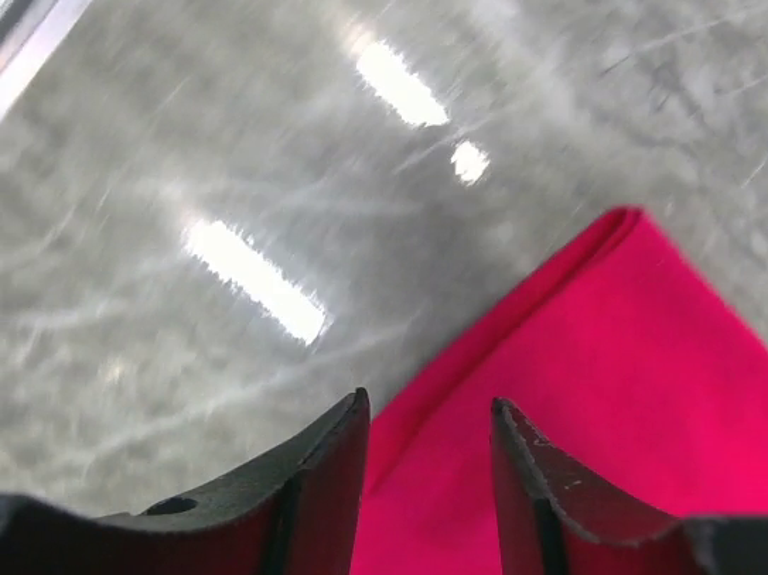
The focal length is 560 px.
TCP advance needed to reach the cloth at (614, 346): 4.4 cm
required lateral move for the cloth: right
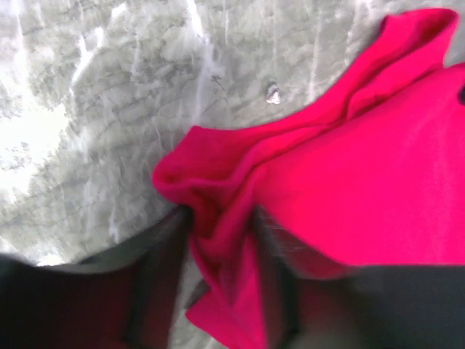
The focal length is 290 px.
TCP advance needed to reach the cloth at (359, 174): 3.1 cm
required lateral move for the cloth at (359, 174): right
